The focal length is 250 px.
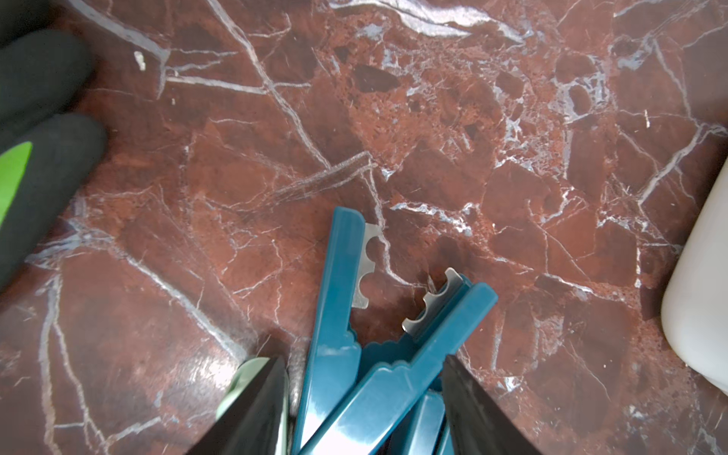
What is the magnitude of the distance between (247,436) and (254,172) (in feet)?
0.366

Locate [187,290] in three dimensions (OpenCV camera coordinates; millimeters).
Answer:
(-93, 32, 135)

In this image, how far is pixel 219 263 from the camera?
0.451ft

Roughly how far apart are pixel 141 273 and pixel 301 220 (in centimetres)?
8.4

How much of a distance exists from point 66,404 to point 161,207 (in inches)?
4.04

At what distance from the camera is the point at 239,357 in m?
0.141

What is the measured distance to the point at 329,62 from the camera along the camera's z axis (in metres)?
0.144

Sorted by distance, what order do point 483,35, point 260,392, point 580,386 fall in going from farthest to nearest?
1. point 580,386
2. point 483,35
3. point 260,392

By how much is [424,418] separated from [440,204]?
0.112 meters

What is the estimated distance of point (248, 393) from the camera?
7.4 cm

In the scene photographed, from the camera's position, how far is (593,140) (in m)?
0.177

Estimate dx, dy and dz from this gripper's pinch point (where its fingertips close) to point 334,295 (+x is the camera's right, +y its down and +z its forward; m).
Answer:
(-0.014, -0.018, 0.032)

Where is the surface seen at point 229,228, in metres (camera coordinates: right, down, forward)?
(-0.072, 0.001, 0.138)

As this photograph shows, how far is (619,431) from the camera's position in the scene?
189mm

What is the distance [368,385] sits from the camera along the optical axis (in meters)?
0.127

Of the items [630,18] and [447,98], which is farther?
[630,18]

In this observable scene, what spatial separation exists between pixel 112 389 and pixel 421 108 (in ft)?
0.724

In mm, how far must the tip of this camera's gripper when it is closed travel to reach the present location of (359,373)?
46

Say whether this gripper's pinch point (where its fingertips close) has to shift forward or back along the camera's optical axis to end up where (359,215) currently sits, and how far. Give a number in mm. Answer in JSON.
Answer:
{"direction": "forward", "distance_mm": 35}

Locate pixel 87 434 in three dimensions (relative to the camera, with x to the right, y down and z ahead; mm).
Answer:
(-140, 99, 129)

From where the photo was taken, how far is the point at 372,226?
0.460ft

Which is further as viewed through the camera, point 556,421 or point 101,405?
point 556,421

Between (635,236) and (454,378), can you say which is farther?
(635,236)

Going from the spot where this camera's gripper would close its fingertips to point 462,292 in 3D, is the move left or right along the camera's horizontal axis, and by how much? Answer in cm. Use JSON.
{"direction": "right", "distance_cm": 5.6}

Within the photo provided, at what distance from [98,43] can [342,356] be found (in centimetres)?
18.8

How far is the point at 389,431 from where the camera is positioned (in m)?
0.129

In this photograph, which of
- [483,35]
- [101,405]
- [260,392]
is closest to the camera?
[260,392]
